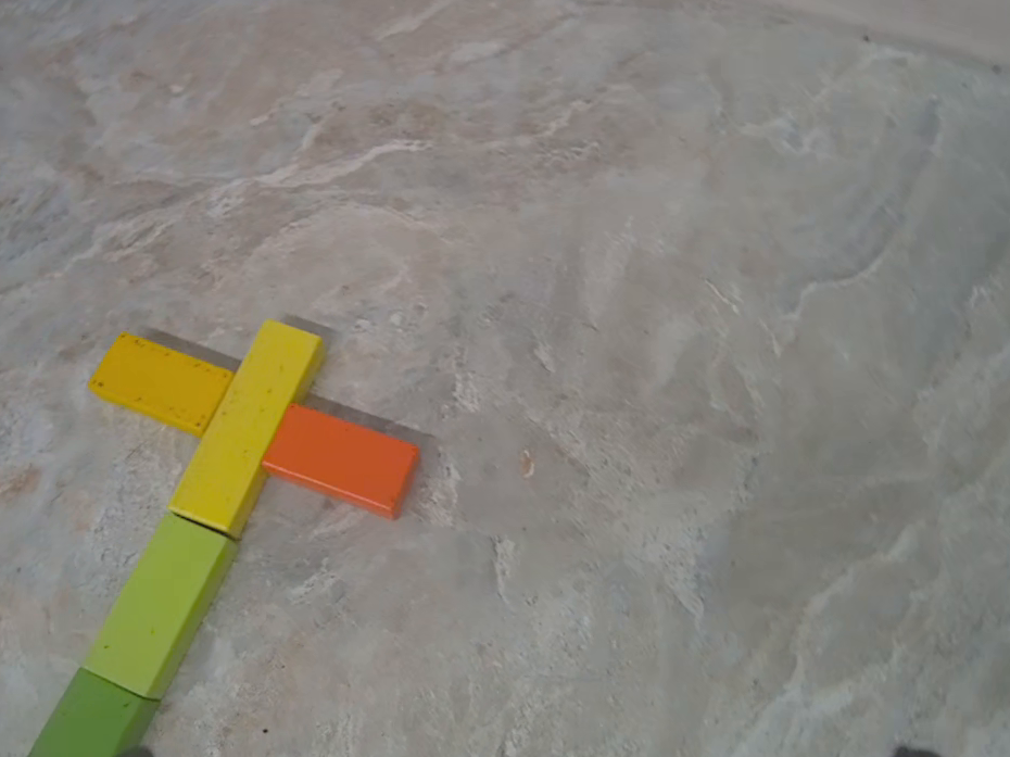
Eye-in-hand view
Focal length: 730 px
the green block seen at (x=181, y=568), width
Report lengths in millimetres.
The green block seen at (x=181, y=568): about 34 millimetres.
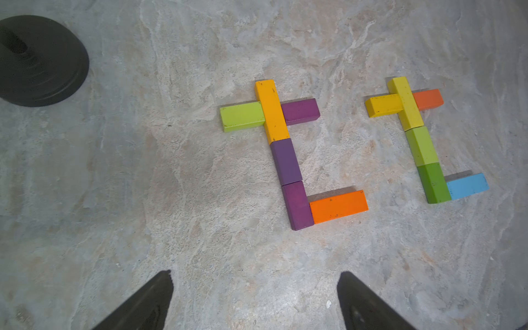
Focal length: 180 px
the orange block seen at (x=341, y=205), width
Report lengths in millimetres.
The orange block seen at (x=341, y=205): about 27 millimetres.
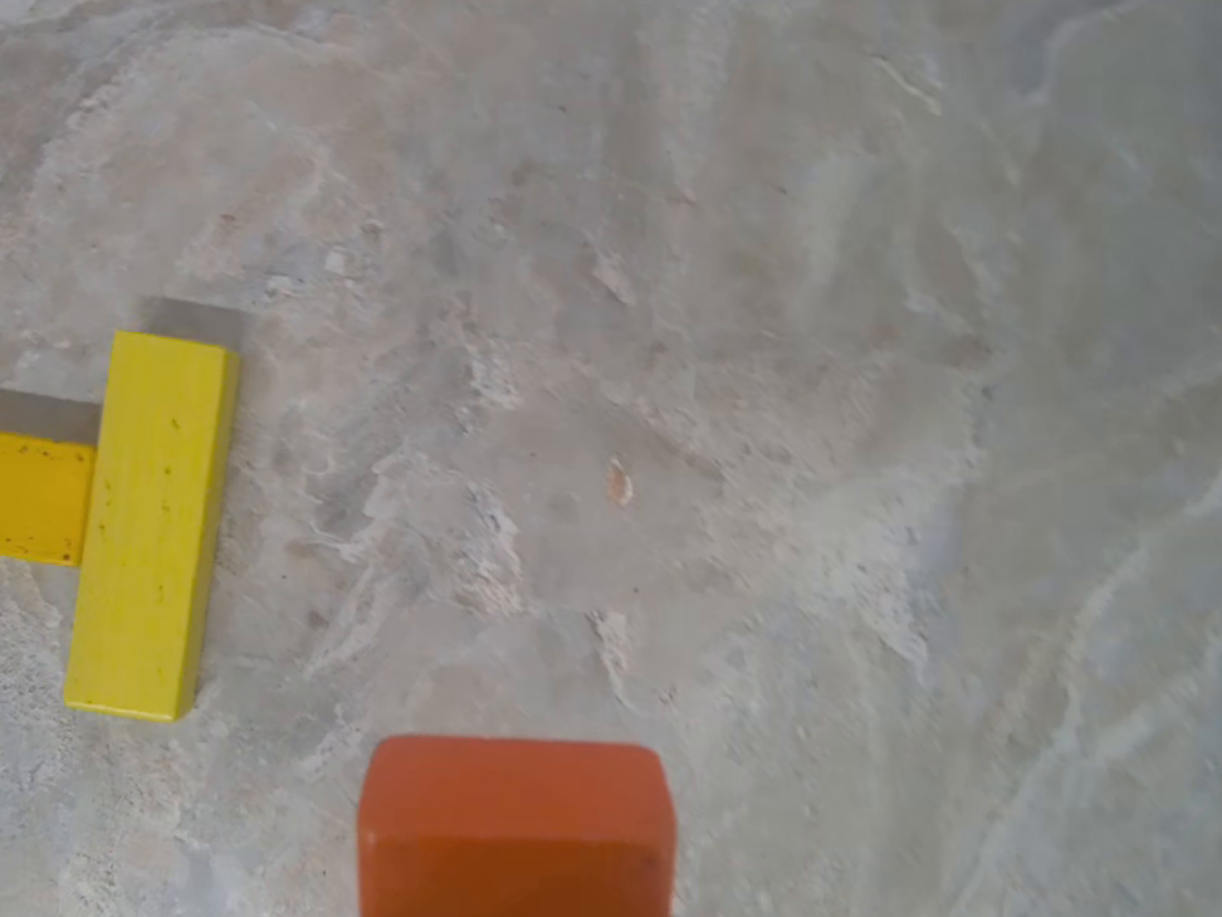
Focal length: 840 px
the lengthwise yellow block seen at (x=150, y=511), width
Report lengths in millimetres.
The lengthwise yellow block seen at (x=150, y=511): about 32 millimetres.
